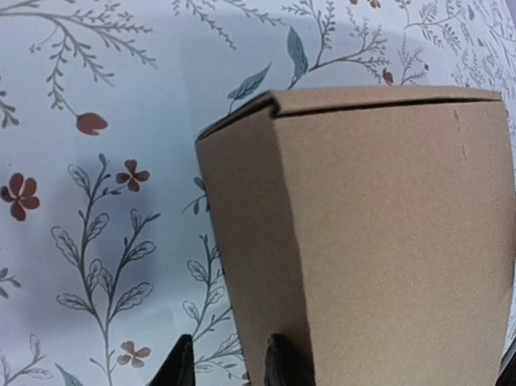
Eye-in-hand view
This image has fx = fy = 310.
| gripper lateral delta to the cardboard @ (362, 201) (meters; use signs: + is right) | 0.036 |
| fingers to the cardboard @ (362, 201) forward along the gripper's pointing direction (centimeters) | 1.0 |
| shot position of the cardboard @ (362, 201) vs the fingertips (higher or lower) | higher |
